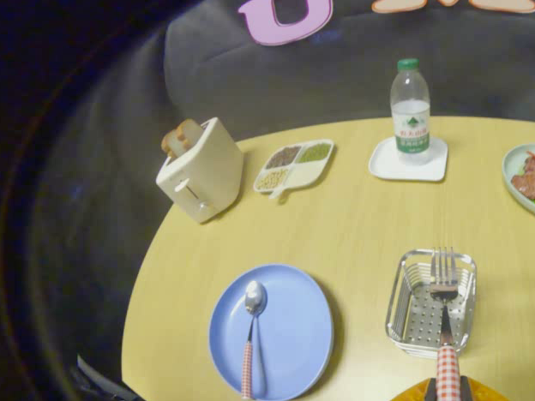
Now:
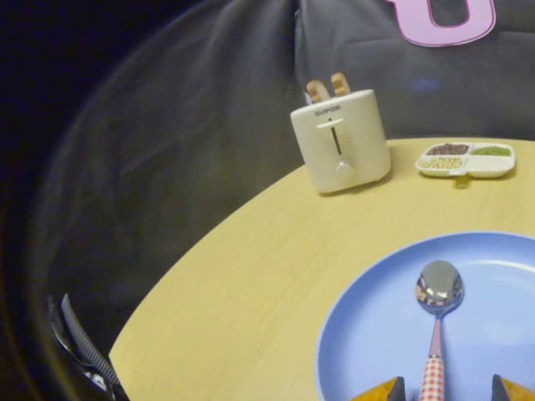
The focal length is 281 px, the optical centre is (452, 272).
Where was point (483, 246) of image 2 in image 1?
[273, 272]
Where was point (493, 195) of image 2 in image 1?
[301, 207]
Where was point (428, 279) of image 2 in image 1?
[248, 300]
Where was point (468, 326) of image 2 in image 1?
[268, 323]
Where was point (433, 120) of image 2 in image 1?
[285, 110]
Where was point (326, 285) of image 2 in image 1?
[213, 303]
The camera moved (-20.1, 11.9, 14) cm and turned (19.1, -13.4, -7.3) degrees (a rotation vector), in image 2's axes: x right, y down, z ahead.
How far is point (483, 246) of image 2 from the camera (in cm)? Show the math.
In image 1: (273, 272)
Lens distortion: too large to triangulate
Estimated depth ≈ 23.5 cm
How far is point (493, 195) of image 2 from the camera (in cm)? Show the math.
In image 1: (301, 207)
Lens distortion: too large to triangulate
Estimated depth ≈ 35.4 cm
